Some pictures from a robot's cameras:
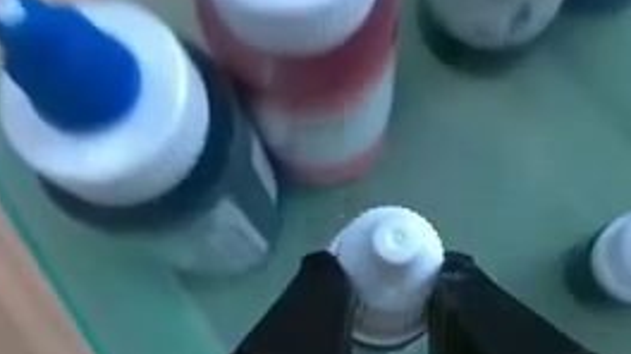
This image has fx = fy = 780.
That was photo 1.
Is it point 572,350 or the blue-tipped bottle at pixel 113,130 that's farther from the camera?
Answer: Of point 572,350 and the blue-tipped bottle at pixel 113,130, the camera is farther from the blue-tipped bottle at pixel 113,130.
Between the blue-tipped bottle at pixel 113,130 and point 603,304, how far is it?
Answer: Measured in 3D, the distance from point 603,304 to the blue-tipped bottle at pixel 113,130 is 13.3 cm.
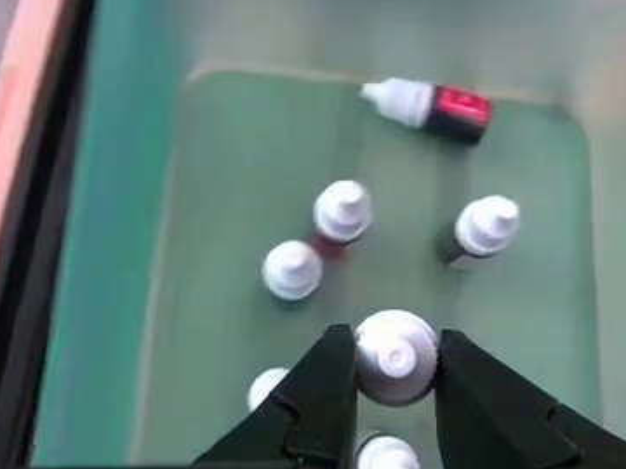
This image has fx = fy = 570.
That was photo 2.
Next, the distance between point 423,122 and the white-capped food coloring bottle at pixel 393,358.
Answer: Point 423,122 and the white-capped food coloring bottle at pixel 393,358 are 13.7 cm apart.
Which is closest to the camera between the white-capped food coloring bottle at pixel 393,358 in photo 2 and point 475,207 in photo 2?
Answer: Out of the white-capped food coloring bottle at pixel 393,358 in photo 2 and point 475,207 in photo 2, closest to the camera is the white-capped food coloring bottle at pixel 393,358 in photo 2.
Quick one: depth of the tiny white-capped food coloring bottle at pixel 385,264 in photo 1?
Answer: The photo places the tiny white-capped food coloring bottle at pixel 385,264 in photo 1 at a depth of 10.3 cm.
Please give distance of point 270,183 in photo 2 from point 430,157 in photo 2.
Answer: The Euclidean distance from point 270,183 in photo 2 to point 430,157 in photo 2 measures 6.4 cm.
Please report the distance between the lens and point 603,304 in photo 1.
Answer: From the lens, point 603,304 in photo 1 is about 18.9 cm away.
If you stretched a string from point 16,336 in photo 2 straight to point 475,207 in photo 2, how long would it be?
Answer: The distance from point 16,336 in photo 2 to point 475,207 in photo 2 is 15.4 cm.
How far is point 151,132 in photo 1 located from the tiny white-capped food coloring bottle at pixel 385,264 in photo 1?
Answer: The real-world distance between point 151,132 in photo 1 and the tiny white-capped food coloring bottle at pixel 385,264 in photo 1 is approximately 3.6 cm.
